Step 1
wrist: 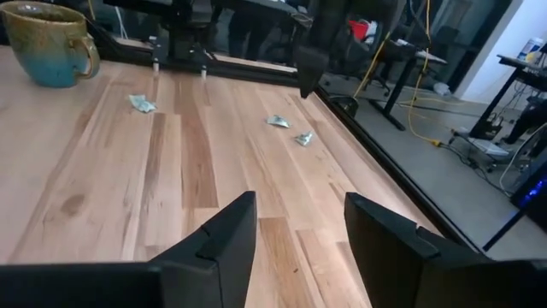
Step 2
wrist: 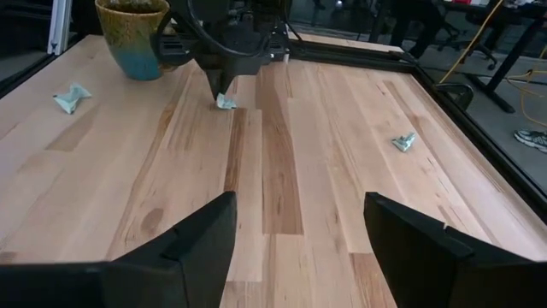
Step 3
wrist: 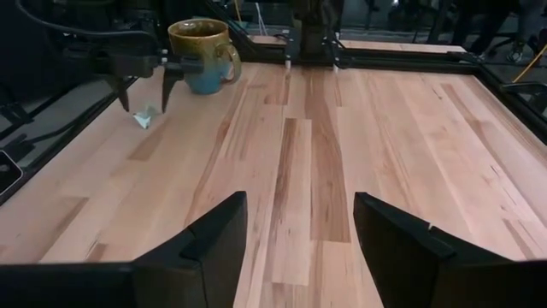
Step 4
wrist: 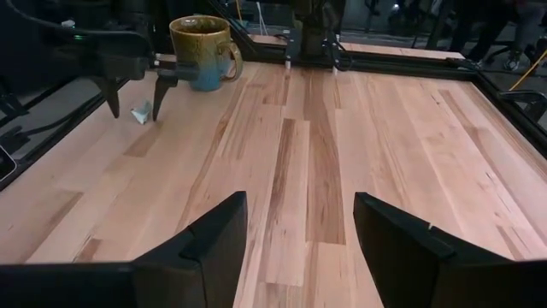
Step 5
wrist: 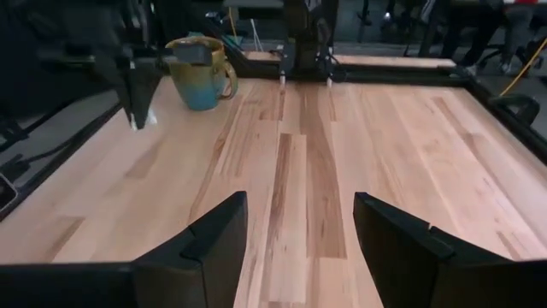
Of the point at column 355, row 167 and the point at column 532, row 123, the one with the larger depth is the point at column 532, row 123.
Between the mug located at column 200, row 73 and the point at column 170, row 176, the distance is 0.181 metres.
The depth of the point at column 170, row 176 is 0.386 metres.
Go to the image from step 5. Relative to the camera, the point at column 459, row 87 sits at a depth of 0.627 metres.
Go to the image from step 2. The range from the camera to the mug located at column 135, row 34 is 0.394 metres.
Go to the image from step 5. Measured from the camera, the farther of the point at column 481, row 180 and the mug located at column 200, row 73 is the mug located at column 200, row 73.
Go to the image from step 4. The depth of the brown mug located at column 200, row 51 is 0.445 metres.
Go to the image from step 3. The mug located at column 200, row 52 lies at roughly 0.444 metres from the camera.
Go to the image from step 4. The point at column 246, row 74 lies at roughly 0.590 metres from the camera.
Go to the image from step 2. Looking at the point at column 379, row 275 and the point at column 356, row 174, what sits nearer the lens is the point at column 379, row 275.
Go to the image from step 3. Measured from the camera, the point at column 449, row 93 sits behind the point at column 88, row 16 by 0.200 metres.
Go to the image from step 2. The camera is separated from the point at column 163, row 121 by 0.390 metres.
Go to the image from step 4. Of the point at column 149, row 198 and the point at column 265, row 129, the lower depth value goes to the point at column 149, row 198.
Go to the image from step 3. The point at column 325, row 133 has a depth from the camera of 0.435 metres.
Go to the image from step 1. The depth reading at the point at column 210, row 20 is 0.622 metres.
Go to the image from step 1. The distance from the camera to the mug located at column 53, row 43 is 0.408 metres.
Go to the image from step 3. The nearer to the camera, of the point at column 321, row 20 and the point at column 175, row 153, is the point at column 175, row 153.
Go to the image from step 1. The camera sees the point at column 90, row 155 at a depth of 0.352 metres.
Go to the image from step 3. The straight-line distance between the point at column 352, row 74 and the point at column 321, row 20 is 0.130 metres.
